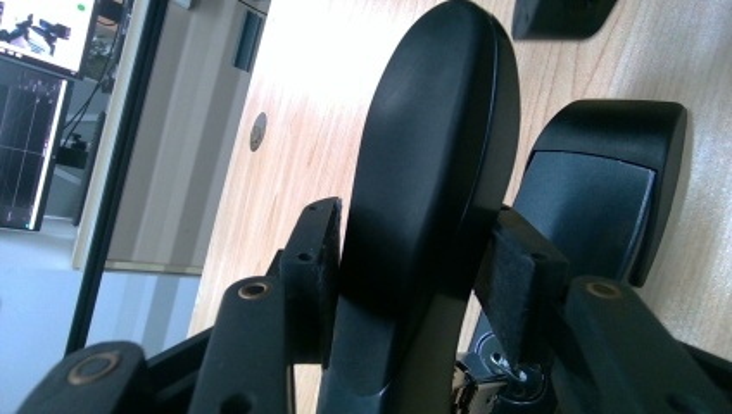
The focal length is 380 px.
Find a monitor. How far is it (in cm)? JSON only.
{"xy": [33, 90], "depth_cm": 139.2}
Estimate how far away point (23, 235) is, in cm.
137.3
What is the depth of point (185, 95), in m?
1.34
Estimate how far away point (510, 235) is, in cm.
7.8
